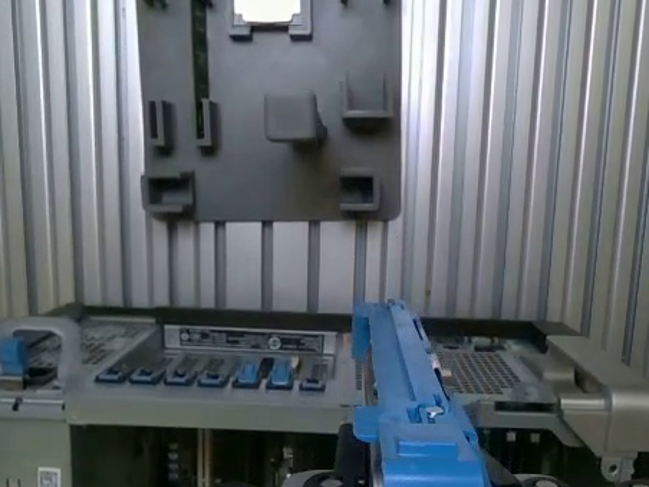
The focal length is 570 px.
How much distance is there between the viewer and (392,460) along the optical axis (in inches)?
4.28

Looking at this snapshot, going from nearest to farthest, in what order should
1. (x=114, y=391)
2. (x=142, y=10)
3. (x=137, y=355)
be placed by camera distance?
(x=114, y=391)
(x=137, y=355)
(x=142, y=10)

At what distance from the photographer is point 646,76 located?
46.4cm

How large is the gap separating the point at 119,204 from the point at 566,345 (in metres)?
0.371

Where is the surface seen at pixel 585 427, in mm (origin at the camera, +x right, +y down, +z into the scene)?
(153, 108, 318)

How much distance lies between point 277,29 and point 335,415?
30.3cm

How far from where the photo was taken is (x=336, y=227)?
1.577 feet

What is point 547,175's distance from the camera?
1.541 feet

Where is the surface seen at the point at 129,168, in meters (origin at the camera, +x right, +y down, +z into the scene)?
(-0.159, -0.061, 0.481)

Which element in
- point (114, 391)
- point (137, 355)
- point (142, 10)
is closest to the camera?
point (114, 391)

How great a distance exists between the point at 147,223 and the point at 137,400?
0.650 feet

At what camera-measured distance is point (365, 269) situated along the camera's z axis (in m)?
0.480

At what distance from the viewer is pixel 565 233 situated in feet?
1.546

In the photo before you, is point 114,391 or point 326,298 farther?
point 326,298

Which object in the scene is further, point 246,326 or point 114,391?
point 246,326

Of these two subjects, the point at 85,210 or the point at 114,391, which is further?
the point at 85,210

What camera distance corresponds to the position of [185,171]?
0.455m

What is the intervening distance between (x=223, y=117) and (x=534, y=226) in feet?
0.894

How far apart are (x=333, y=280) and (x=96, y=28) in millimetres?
279

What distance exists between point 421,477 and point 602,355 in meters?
0.323

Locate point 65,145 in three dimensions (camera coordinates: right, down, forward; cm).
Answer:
(-21.1, -7.9, 48.2)

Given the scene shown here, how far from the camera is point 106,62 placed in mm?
477

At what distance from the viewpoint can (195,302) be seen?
0.489m
